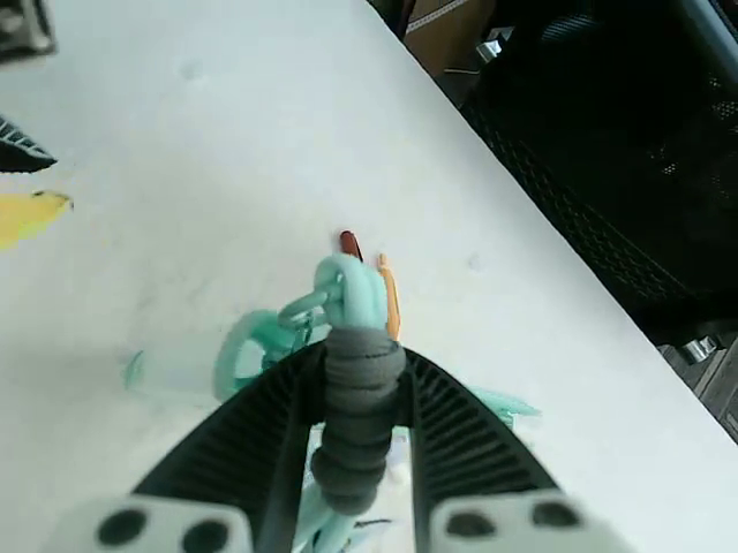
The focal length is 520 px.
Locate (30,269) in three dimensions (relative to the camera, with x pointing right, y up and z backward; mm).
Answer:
(-218, 5, -326)

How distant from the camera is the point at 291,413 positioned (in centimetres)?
10.7

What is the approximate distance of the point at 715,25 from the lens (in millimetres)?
356

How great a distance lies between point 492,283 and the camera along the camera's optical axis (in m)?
0.452

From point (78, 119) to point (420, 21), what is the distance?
1307mm

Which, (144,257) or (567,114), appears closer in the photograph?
(144,257)

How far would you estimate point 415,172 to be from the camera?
0.468m

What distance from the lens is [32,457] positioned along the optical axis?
0.290m

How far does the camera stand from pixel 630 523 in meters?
0.412

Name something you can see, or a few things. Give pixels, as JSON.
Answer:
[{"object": "dark mesh chair", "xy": [611, 138]}]

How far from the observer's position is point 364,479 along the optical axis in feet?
0.411

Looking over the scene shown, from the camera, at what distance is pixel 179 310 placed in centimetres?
34.9

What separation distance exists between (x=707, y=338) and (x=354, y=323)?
0.696 metres

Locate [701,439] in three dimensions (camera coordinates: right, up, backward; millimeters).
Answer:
(289, -146, -467)

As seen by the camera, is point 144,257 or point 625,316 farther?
point 625,316

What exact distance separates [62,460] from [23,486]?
0.022 metres

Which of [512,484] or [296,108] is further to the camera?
[296,108]

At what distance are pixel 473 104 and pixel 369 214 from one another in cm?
38.5
